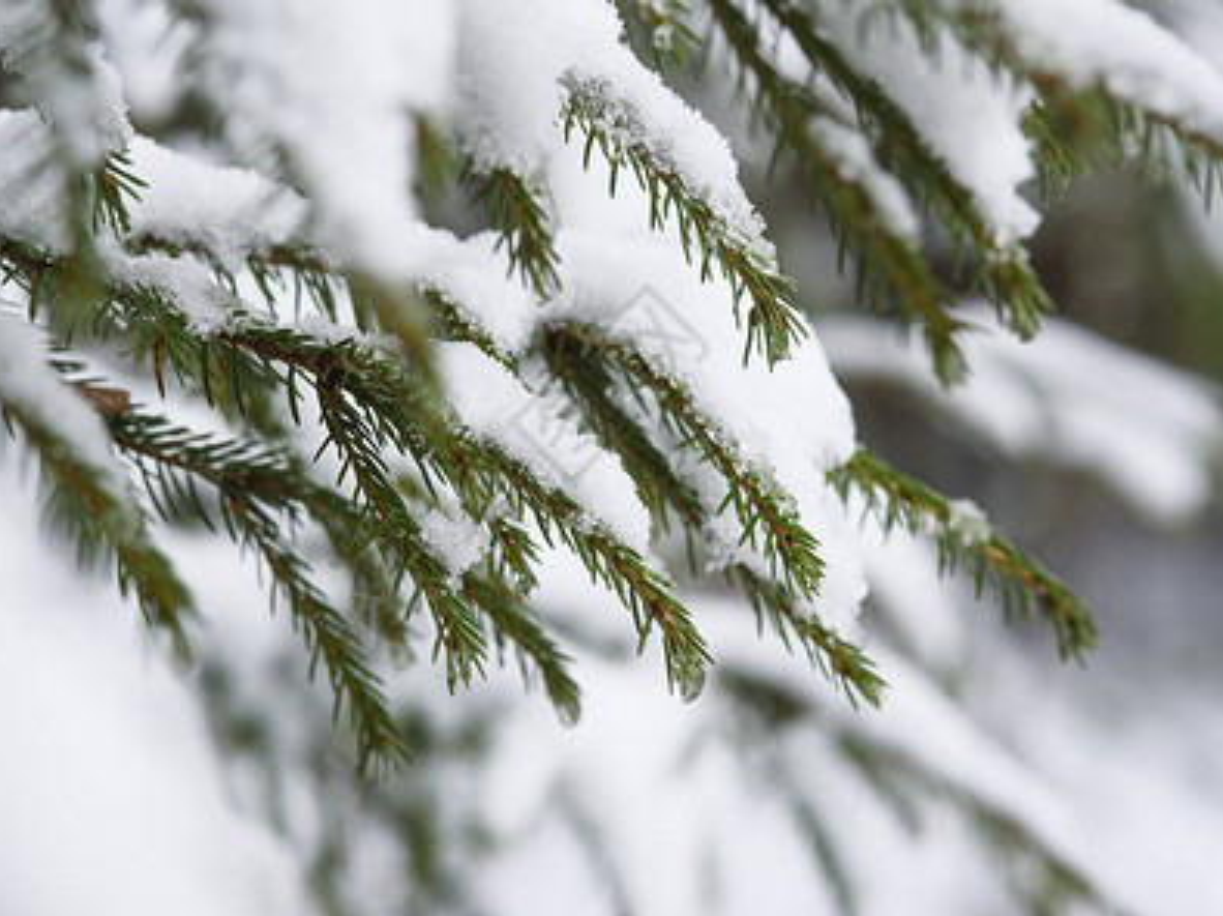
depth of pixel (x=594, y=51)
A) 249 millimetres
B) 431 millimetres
B
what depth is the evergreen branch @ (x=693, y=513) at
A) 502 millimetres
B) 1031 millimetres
A
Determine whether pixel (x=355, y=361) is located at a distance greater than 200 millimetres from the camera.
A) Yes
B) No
A
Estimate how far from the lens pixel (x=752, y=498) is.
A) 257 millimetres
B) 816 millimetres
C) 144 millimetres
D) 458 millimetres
D
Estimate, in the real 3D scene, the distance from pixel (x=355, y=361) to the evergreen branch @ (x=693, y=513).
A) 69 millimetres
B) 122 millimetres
B
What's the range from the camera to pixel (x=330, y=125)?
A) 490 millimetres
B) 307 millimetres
B
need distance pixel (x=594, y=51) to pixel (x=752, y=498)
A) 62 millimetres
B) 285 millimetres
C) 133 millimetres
C
